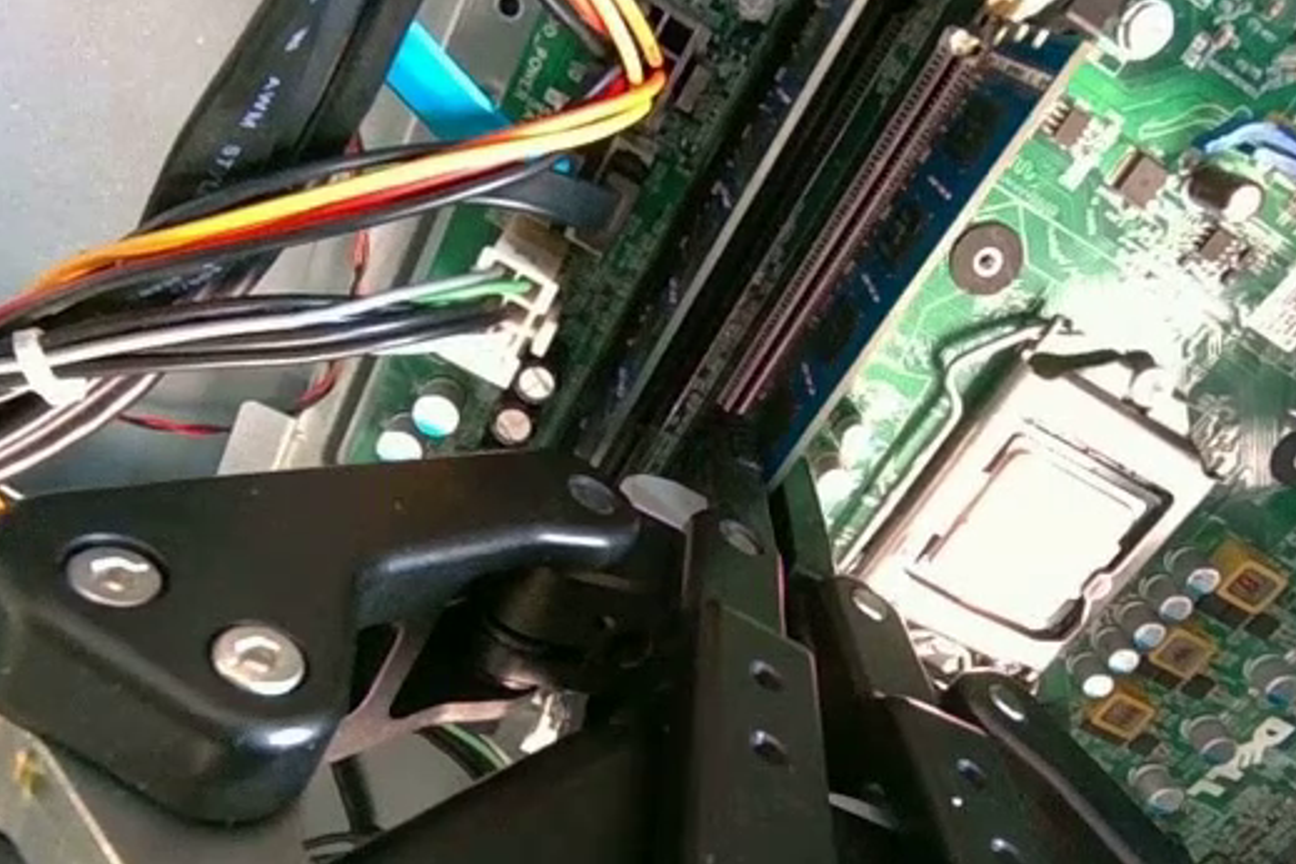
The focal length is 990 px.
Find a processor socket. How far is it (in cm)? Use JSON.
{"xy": [1060, 490], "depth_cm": 17.9}
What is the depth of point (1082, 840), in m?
0.105
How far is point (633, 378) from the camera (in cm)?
14.5
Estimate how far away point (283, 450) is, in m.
0.187
